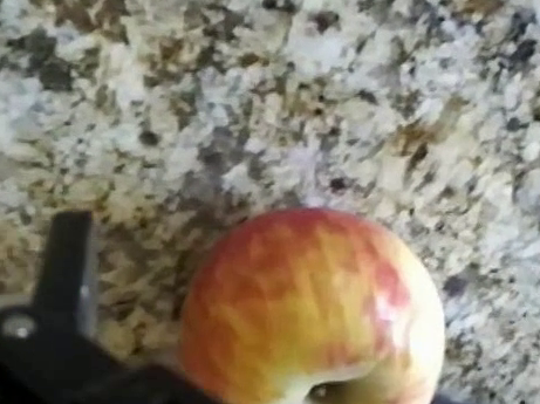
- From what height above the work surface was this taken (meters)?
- 0.252 m
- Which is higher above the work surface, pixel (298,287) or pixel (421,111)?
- pixel (298,287)
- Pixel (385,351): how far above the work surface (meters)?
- 0.070 m
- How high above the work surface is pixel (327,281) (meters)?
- 0.060 m
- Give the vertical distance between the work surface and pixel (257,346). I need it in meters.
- 0.065 m
